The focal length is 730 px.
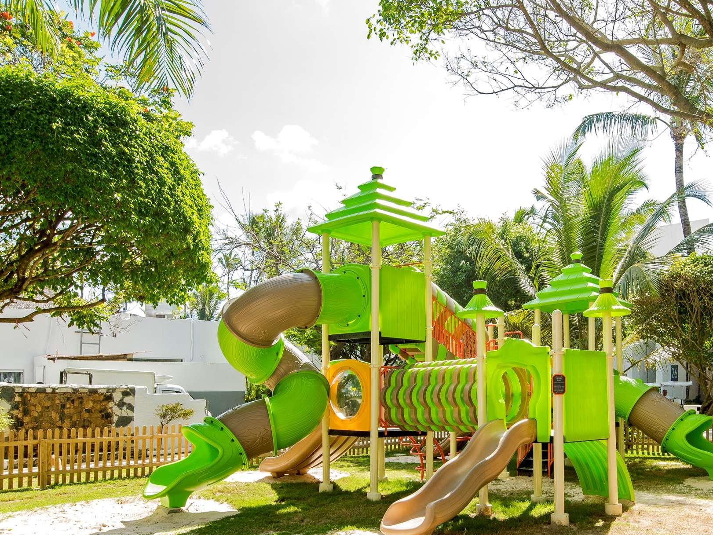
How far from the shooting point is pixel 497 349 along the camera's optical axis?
32.7 feet

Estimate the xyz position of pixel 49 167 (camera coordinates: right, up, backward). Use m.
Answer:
(-3.45, 1.06, -9.19)

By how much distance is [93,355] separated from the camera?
28332 mm

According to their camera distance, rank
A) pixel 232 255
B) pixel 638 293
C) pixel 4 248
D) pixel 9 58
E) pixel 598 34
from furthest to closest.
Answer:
pixel 232 255 → pixel 638 293 → pixel 9 58 → pixel 4 248 → pixel 598 34

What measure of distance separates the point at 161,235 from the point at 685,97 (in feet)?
21.9

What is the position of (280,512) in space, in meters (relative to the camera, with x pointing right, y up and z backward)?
(-1.03, -3.48, -10.11)

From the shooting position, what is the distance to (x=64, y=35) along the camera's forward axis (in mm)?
11744

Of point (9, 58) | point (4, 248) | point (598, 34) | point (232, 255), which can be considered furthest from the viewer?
point (232, 255)

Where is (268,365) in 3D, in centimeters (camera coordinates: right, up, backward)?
(-134, -164, -1185)

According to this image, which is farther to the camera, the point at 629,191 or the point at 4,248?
the point at 629,191

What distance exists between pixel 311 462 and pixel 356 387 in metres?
7.67

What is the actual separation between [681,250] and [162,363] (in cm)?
2087

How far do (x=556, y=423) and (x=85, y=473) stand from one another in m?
9.49

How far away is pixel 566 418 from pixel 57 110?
7299 millimetres

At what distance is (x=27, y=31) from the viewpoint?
30.2ft

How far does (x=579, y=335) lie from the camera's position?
20.3m

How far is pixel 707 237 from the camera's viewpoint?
816 inches

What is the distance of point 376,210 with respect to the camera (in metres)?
10.4

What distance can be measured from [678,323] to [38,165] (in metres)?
14.2

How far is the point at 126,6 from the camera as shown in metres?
7.83

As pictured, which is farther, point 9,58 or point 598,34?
point 9,58

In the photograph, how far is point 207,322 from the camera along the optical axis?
34.5m

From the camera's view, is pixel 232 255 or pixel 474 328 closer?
pixel 474 328
